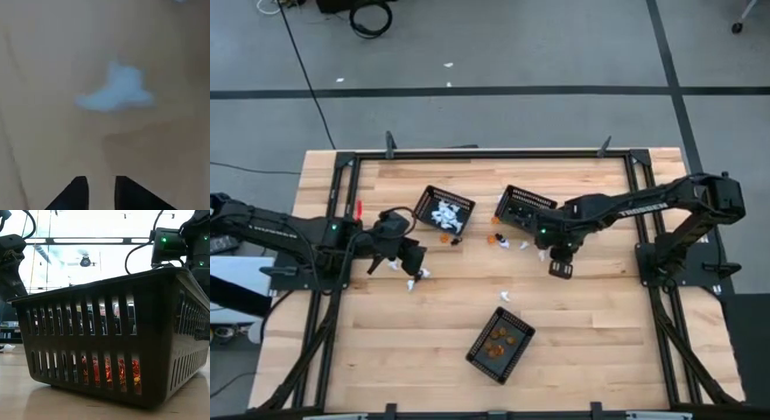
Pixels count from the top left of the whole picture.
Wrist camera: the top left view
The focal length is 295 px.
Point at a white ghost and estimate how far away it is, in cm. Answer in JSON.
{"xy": [116, 90], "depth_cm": 14.0}
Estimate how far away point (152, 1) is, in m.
0.13
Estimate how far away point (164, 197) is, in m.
0.15
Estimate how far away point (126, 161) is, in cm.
14.6
